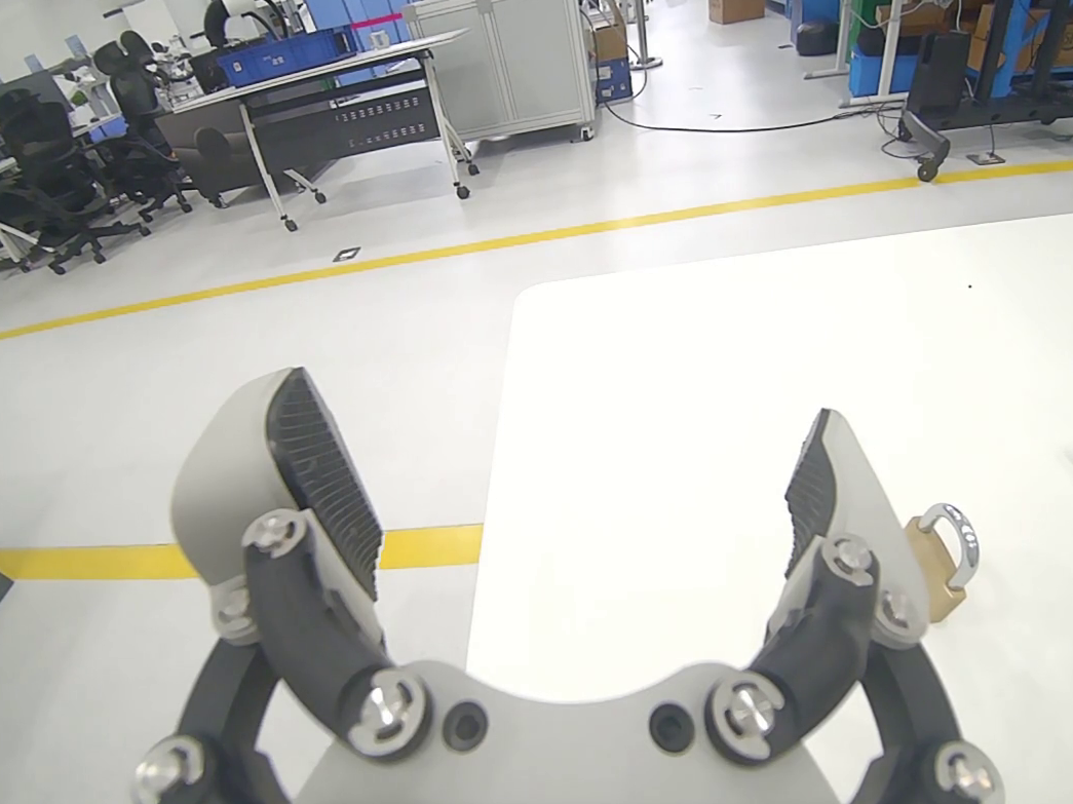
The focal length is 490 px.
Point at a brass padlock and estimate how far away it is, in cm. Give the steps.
Location: (948, 578)
Endpoints: (932, 506), (960, 603)
Apparent size = sqrt((960 - 932)^2 + (603 - 506)^2) = 101 px
True size: about 5.0 cm
Depth = focal length * true size / apparent size = 490 * 5.0 / 101 = 24.3 cm
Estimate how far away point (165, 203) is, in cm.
355.2
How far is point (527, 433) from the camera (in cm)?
37.8
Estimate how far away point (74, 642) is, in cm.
107.3
